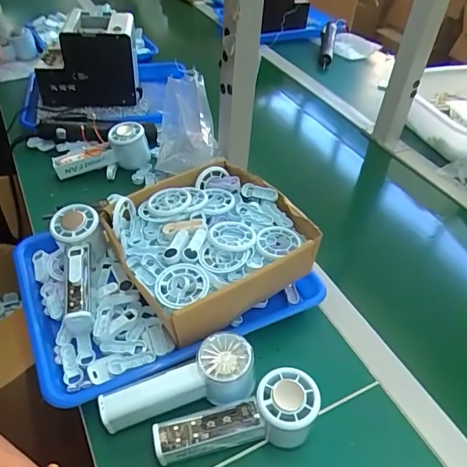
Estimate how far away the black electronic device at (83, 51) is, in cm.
87.8
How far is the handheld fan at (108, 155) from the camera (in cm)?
71.8
